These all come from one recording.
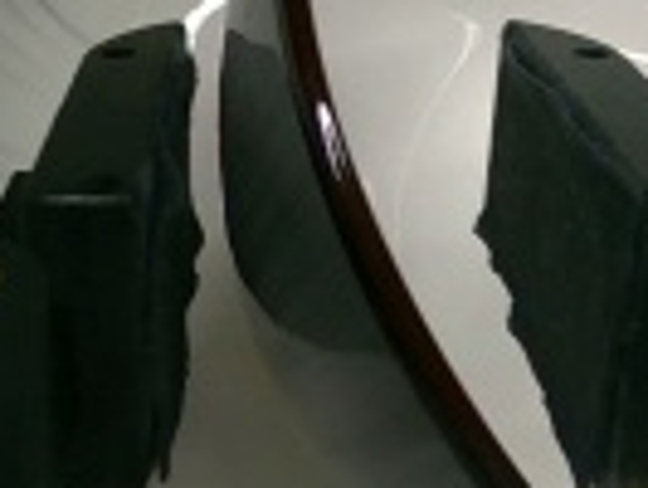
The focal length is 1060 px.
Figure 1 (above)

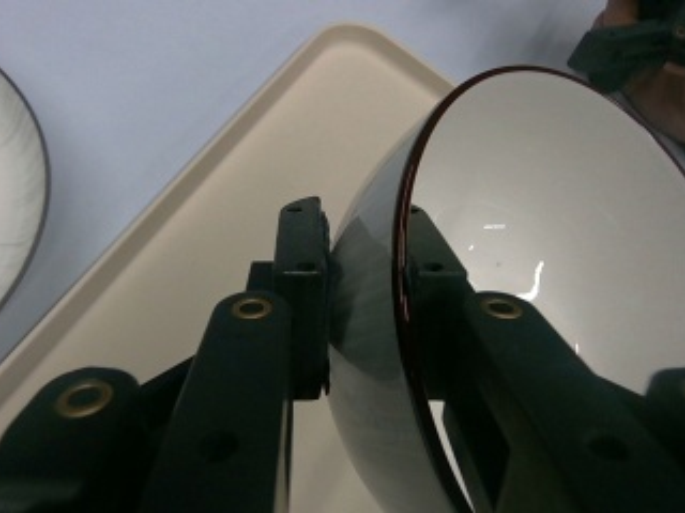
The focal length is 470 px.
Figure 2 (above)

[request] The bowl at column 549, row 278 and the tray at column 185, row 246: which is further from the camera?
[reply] tray
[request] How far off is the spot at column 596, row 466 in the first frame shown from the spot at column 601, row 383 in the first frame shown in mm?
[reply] 7
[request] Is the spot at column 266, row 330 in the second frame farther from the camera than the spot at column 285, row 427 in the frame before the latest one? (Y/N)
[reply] N.
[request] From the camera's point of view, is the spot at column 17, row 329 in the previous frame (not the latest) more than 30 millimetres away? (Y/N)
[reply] Y.
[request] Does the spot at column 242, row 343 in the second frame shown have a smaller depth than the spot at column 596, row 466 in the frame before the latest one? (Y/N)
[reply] Y.
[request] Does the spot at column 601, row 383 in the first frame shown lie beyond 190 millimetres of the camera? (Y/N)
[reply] N.
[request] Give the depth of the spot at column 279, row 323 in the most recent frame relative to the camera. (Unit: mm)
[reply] 69
